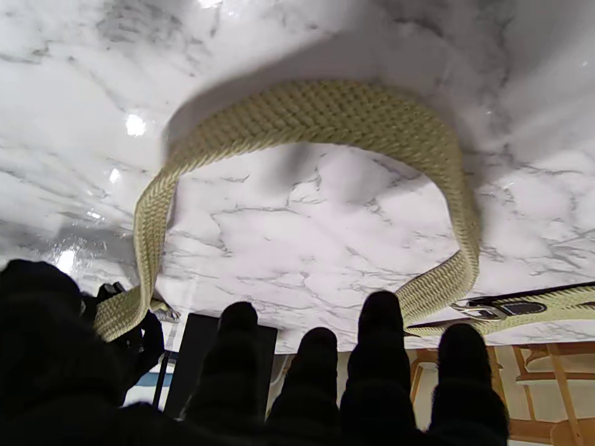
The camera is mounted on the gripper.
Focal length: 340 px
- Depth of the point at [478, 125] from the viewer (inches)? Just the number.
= 5.5
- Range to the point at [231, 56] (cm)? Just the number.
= 12.5
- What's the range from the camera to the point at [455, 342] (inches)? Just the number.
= 4.7
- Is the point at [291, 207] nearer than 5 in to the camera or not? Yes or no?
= No.
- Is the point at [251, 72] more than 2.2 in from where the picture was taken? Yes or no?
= Yes.
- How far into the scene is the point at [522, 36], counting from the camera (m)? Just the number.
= 0.107
